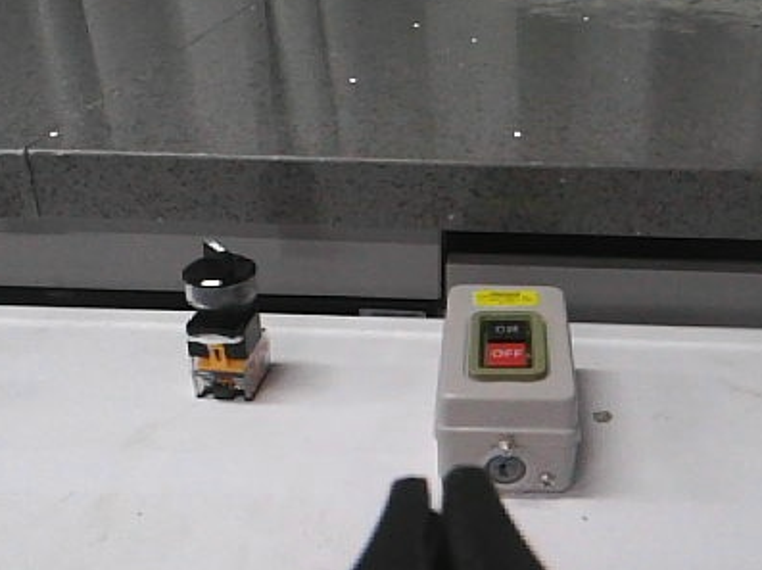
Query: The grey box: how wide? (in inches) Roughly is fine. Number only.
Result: 2
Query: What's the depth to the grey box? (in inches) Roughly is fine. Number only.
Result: 15
